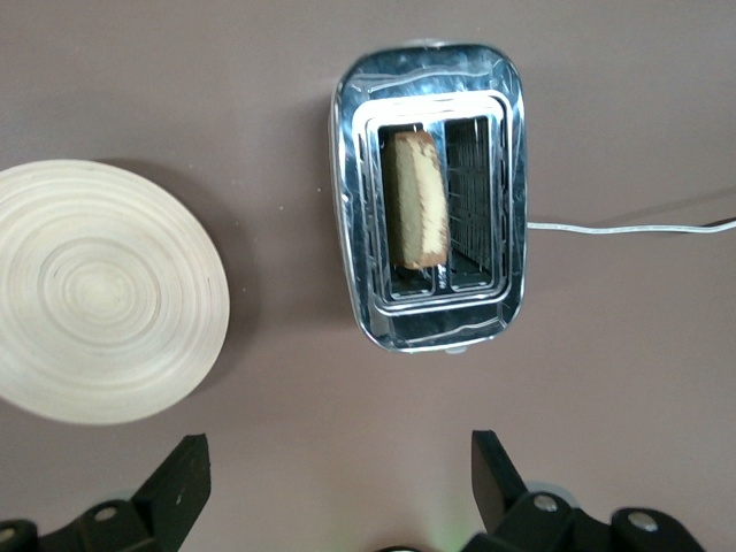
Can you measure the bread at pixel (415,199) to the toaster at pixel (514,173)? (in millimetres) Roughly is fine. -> 97 millimeters
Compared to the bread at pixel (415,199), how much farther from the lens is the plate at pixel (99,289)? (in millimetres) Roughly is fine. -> 174 millimeters
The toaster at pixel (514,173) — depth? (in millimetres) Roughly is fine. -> 362 millimeters
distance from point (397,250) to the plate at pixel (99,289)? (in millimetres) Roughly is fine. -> 352 millimeters
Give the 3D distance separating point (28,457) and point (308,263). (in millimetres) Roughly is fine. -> 439 millimeters
